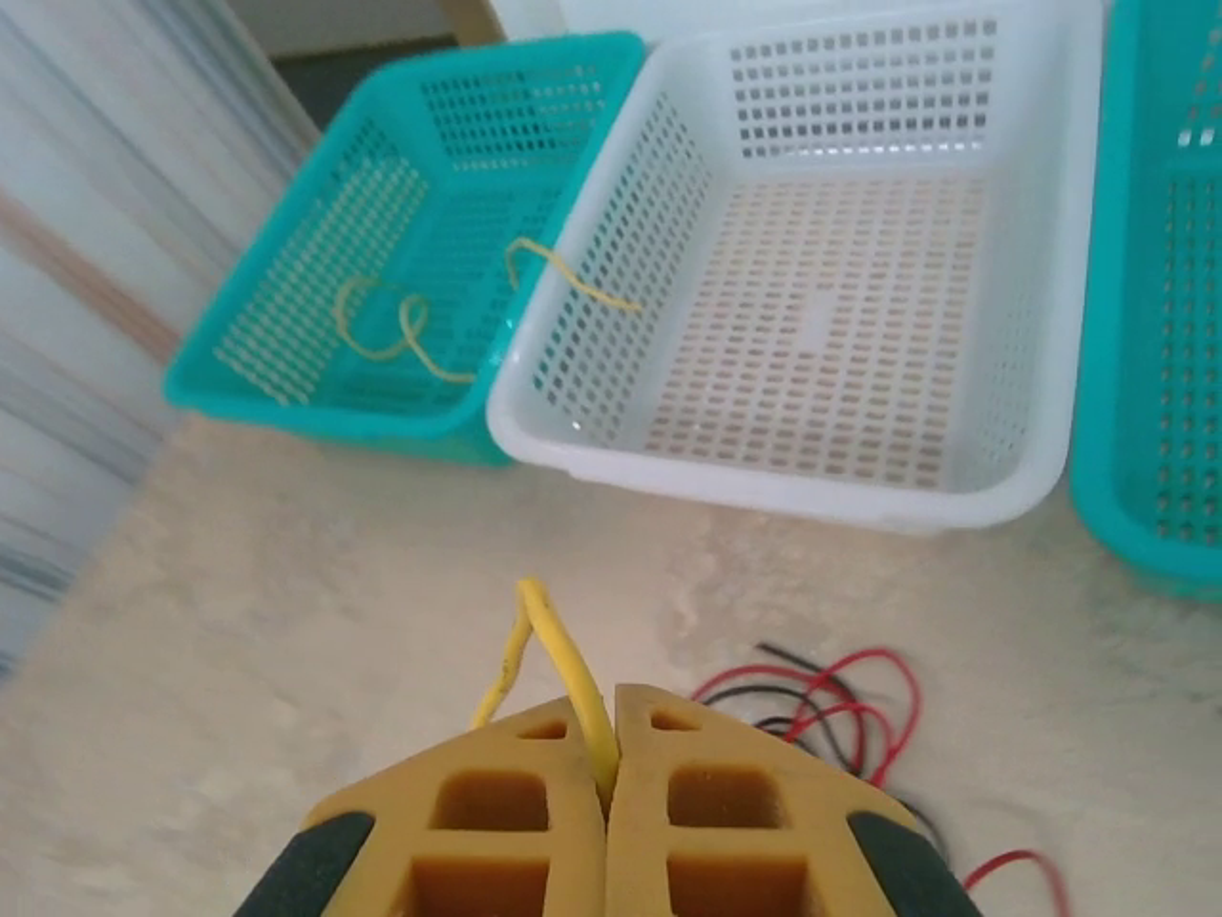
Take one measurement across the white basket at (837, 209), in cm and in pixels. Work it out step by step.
Real span ≈ 26.7 cm
Edge pixels: (565, 227), (1084, 274)
Span in pixels = √((1084 - 565)² + (274 - 227)²) = 521 px
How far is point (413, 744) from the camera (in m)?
0.42
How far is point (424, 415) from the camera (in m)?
0.55
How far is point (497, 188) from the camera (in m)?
0.66
